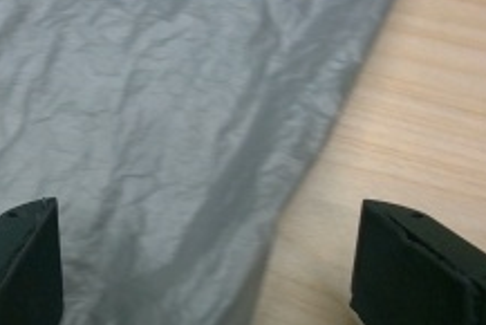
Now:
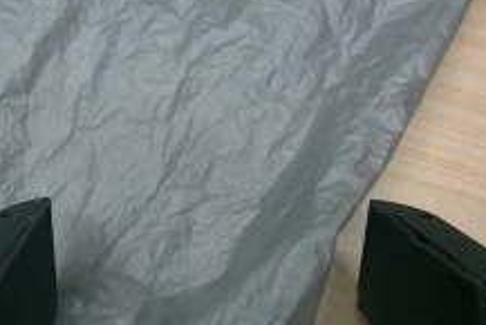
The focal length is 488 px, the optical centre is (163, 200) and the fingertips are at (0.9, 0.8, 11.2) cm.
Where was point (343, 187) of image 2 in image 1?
[283, 170]
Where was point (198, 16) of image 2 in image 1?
[144, 9]
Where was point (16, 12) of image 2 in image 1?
out of view
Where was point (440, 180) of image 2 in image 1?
[374, 164]
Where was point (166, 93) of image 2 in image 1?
[116, 86]
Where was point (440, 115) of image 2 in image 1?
[371, 102]
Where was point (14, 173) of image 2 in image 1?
out of view
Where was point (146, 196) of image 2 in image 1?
[100, 186]
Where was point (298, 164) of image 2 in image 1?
[244, 150]
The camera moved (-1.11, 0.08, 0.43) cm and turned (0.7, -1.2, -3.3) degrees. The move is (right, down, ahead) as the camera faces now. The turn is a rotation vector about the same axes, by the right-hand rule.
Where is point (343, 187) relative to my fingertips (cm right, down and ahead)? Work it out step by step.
Match in image 1: (283, 170)
Lens distortion: small
Corrected for the turn = (283, 170) rotated by (-0.7, 1.2, 3.3) degrees = (295, 183)
Disparity in x = 295 − 343 = -48 px
Pixels from centre = 295 − 163 = 132 px
Depth = (focal length × move right − pixels from centre × move ahead) / disparity = (488 × (-1.11) − 132 × 0.43) / (-48) = (-541.68 − 56.76) / (-48) = -598.44 / (-48) = 12.5 cm
Right of the camera = (x − centre x) × depth / focal length = (343 − 163) × 12.5 / 488 = 4.6 cm
Down from the camera = (y − centre y) × depth / focal length = (187 − 200) × 12.5 / 488 = -0.3 cm
Offset = (right, down, depth) − fingertips = (4.6, -0.3, 12.5) − (0.9, 0.8, 11.2) = (3.7, -1.1, 1.3) cm
Between the fingers? no
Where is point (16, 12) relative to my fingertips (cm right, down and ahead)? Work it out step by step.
Match in image 1: out of view, so can't triangulate
Depth by eye ≈ 14.2 cm
Right of the camera = (x − centre x) × depth / focal length = (16 − 163) × 14.2 / 488 = -4.3 cm
Down from the camera = (y − centre y) × depth / focal length = (12 − 200) × 14.2 / 488 = -5.5 cm
Offset = (right, down, depth) − fingertips = (-4.3, -5.5, 14.2) − (0.9, 0.8, 11.2) = (-5.2, -6.3, 3.0) cm
Between the fingers? no
